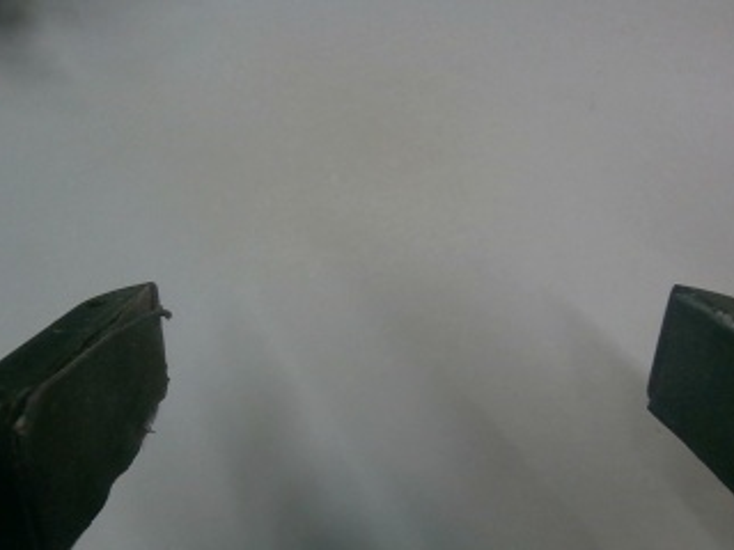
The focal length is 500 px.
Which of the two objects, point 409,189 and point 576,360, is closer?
point 576,360

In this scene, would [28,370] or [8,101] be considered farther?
[8,101]

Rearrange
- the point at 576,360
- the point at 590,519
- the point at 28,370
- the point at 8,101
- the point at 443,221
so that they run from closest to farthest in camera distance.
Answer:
the point at 28,370 < the point at 590,519 < the point at 576,360 < the point at 443,221 < the point at 8,101

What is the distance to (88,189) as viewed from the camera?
0.629 feet

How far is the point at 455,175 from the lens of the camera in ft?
0.616

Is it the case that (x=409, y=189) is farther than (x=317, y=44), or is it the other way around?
(x=317, y=44)

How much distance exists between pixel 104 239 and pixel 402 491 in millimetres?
134

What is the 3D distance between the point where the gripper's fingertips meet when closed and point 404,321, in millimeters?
40

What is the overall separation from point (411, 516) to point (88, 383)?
85 millimetres

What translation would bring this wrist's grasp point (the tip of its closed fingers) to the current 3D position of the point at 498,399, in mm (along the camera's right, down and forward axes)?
(30, 26, 24)

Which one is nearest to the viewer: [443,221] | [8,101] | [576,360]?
[576,360]

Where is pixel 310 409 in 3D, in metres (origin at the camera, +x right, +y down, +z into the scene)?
(-0.016, 0.037, 0.137)

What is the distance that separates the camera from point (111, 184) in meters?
0.192

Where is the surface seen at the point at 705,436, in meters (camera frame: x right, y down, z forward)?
(0.054, 0.026, 0.080)

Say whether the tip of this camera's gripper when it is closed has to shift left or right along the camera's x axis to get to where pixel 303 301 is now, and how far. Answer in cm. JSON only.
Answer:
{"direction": "left", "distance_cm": 2.6}

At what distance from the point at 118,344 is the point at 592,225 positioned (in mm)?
153

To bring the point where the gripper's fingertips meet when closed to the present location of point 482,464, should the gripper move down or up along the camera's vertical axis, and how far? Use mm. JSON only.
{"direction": "down", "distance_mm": 40}

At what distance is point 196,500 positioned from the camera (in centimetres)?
12.4

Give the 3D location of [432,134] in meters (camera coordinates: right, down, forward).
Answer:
(0.026, -0.057, 0.202)

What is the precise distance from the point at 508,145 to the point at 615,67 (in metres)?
0.074

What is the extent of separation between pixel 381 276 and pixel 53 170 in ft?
0.471

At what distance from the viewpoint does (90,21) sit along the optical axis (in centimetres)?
26.8

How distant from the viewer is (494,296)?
156 millimetres

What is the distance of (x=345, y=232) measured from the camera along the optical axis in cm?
17.3

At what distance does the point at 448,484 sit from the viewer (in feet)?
0.409

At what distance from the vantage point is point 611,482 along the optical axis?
0.124 metres

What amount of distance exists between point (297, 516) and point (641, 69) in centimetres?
22.8
